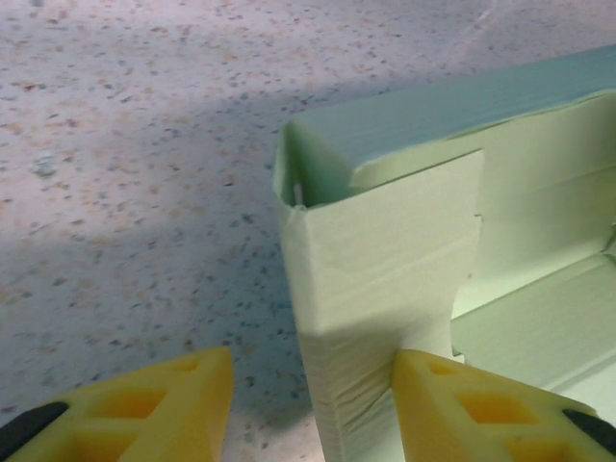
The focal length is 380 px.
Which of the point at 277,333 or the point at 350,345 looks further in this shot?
the point at 277,333

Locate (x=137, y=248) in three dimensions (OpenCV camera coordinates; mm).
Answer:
(-60, 6, 132)

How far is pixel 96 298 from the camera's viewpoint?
0.402 ft

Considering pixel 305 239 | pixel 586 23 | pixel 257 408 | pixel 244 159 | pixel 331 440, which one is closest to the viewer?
pixel 305 239

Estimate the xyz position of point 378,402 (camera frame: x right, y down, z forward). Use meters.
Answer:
(0.018, 0.044, 0.094)

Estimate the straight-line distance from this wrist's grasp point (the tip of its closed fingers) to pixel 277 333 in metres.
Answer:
0.049

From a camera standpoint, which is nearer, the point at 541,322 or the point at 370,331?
the point at 370,331

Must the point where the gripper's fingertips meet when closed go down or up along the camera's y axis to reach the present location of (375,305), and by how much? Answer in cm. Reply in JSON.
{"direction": "up", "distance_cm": 1.9}

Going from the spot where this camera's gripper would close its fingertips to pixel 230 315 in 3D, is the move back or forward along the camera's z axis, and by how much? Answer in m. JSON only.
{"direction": "forward", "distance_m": 0.043}

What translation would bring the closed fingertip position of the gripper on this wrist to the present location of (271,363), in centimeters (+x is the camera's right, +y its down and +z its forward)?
(-1.4, 1.4, 4.4)

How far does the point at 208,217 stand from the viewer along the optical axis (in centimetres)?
14.5

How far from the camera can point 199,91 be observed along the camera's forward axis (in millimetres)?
160

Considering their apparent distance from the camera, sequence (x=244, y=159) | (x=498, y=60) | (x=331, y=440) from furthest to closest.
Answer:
(x=498, y=60) > (x=244, y=159) > (x=331, y=440)

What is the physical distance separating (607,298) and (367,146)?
148 mm

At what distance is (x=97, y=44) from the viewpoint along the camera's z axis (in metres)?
0.149

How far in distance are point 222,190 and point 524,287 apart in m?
0.131

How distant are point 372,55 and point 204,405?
0.639ft

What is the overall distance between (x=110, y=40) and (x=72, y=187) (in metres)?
0.066

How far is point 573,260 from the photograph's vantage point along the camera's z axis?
16.1 centimetres

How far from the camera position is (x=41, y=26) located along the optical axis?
0.143 meters

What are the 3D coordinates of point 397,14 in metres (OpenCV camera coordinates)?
(0.055, -0.131, 0.225)

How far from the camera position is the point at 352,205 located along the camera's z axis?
63 mm

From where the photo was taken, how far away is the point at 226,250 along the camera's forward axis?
0.143m

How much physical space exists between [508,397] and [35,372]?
0.414ft

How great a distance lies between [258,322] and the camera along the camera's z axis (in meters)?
0.139

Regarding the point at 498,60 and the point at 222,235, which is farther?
the point at 498,60

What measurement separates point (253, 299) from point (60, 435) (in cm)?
8.7
